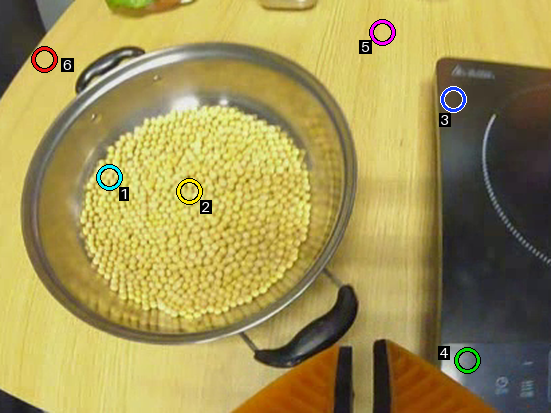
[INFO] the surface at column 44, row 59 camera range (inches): 20.1
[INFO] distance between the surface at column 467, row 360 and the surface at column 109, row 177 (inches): 12.3
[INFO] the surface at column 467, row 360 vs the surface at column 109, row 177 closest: surface at column 467, row 360
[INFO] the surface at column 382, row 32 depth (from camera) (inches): 16.7
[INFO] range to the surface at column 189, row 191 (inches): 13.3
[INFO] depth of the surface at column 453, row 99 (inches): 12.2
